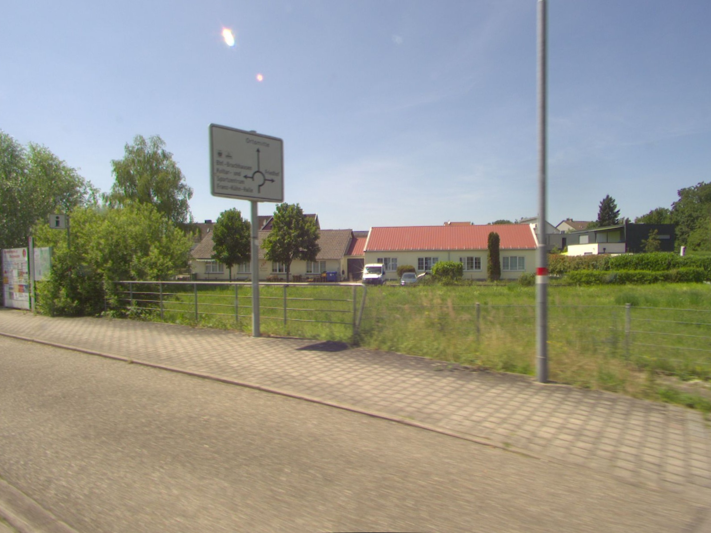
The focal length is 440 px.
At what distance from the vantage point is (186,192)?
46.6m

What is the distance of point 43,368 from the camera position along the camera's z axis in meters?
6.83

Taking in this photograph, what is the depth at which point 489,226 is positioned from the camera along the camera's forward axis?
55.9m

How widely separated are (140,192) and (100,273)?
2977 cm

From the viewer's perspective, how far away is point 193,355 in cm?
706

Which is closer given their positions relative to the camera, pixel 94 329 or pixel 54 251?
pixel 94 329

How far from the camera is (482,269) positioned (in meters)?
51.4

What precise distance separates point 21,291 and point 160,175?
90.4 ft

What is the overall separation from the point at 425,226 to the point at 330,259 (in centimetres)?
1339

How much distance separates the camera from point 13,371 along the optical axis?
6661 millimetres

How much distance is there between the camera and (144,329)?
9.81 metres

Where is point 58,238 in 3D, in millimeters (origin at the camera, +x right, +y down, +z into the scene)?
(-9921, -898, 15018)

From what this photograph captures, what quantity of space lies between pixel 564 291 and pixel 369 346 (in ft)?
102

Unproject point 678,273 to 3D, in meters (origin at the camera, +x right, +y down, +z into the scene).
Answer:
(27.20, 0.55, 35.73)

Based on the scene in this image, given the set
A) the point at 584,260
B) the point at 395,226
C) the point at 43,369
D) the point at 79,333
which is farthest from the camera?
the point at 395,226

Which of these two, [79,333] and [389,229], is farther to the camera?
[389,229]

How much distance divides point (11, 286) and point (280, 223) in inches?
1113

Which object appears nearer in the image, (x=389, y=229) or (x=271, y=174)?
(x=271, y=174)

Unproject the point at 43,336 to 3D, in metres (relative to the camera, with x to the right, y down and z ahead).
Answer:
(-6.62, 1.43, 9.48)

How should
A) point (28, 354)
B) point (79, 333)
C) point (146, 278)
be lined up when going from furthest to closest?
1. point (146, 278)
2. point (79, 333)
3. point (28, 354)

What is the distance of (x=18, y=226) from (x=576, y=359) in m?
23.6

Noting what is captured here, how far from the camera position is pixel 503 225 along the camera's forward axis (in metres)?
55.6

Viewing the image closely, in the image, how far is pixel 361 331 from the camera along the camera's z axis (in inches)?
308
